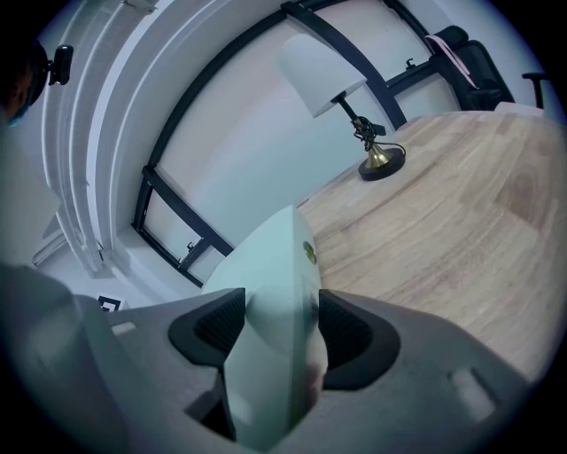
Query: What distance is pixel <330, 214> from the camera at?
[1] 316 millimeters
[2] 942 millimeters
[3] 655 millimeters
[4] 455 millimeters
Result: [1] 316 millimeters
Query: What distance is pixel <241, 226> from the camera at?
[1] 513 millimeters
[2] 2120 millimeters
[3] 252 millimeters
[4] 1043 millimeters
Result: [4] 1043 millimeters
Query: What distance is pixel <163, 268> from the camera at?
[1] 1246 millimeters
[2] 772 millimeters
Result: [1] 1246 millimeters
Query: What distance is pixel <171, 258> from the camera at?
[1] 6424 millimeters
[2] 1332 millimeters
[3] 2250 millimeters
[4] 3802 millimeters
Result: [2] 1332 millimeters
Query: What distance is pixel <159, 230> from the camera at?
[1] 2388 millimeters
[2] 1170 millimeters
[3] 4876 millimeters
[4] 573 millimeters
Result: [2] 1170 millimeters
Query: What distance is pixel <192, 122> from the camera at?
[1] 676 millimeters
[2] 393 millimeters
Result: [1] 676 millimeters
